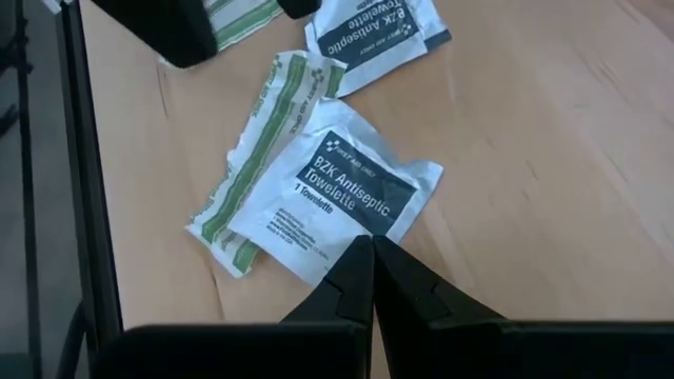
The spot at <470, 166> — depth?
94 mm

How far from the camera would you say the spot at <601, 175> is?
85 mm

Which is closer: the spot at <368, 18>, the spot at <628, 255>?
the spot at <628, 255>

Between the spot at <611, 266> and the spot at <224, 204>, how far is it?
111 mm

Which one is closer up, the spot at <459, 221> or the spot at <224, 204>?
the spot at <459, 221>

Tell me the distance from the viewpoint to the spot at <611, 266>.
81 mm

